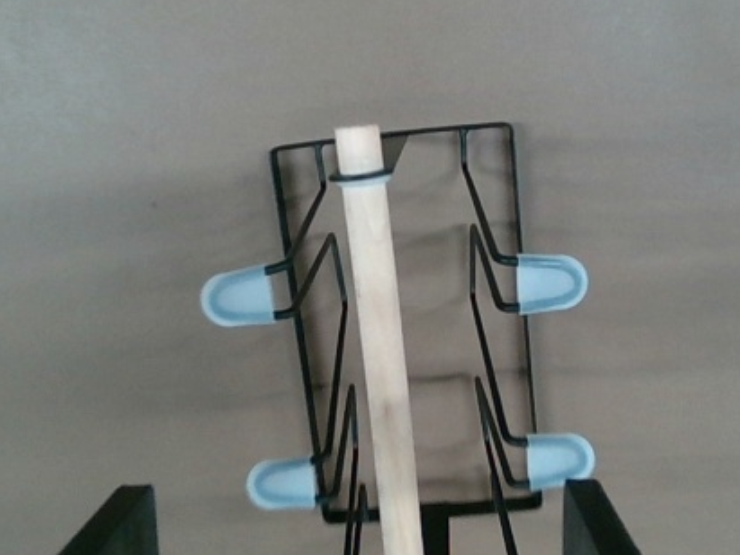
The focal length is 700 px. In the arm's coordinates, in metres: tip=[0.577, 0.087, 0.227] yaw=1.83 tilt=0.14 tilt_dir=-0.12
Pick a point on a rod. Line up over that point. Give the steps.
Rod: pixel (375, 334)
Spot straight below the gripper: (384, 385)
Error right in the image ≈ -0.003 m
Error up in the image ≈ 0.017 m
Image right, in the arm's axes = (cos(yaw), sin(yaw)) = (cos(1.83), sin(1.83)) = (-0.256, 0.967)
Image up, in the arm's axes = (-sin(yaw), cos(yaw)) = (-0.967, -0.256)
Move = error right × image right + error up × image up = -0.003 × (-0.256, 0.967) + 0.017 × (-0.967, -0.256) = (-0.016, -0.007) m
Target = tip + move = (0.577, 0.087) + (-0.016, -0.007) = (0.561, 0.080) m
Length of the move = √((-0.016)² + (-0.007)²) = 0.017 m
Lined up before the move (within 0.02 m)? 0.017 < 0.02, so yes
